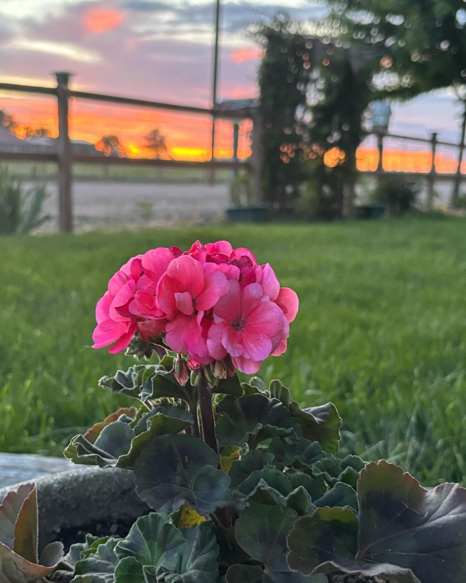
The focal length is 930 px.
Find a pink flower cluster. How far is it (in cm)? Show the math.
Position in the image: (199, 305)
Edges: (101, 298), (295, 312)
Size in pixels = √((295 − 101)² + (312 − 298)²) = 195 px
Real size ≈ 10.2 cm
Depth = focal length × real size ÷ size in pixels = 930 × 10.2 ÷ 195 = 48.6 cm
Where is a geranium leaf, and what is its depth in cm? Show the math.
Position in the image: (181, 474)
Edges: (136, 459), (227, 491)
Size in pixels = √((227 − 136)² + (491 − 459)²) = 96 px
Real size ≈ 5.1 cm
Depth = focal length × real size ÷ size in pixels = 930 × 5.1 ÷ 96 = 49.4 cm
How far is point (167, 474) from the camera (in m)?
0.498
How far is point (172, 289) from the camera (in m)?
0.486
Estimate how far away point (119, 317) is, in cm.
49.5
